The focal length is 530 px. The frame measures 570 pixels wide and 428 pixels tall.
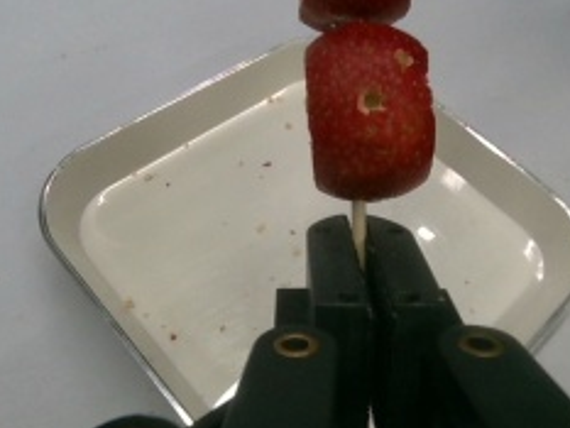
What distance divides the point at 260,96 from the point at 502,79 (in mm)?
122

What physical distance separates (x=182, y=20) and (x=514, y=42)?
17.1 cm

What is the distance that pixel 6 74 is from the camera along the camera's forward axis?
0.754ft

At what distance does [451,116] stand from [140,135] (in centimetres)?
12.2

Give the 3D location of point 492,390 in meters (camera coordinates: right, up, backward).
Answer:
(0.024, -0.020, -0.060)

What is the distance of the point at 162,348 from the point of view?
0.167m

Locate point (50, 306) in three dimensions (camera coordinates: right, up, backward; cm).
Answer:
(-7.6, -3.0, -17.4)

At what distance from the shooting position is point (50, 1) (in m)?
0.259

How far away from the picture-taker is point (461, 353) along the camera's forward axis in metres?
0.067

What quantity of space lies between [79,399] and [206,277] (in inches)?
2.12

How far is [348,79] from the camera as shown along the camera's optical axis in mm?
83

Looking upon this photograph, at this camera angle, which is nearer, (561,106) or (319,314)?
(319,314)

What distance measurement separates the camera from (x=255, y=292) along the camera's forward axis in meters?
0.180

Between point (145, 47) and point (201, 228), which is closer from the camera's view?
point (201, 228)

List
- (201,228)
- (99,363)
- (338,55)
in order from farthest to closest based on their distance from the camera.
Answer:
(201,228) → (99,363) → (338,55)

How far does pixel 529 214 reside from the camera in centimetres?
20.2

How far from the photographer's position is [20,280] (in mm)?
178

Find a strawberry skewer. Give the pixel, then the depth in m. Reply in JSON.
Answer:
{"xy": [365, 108], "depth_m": 0.082}
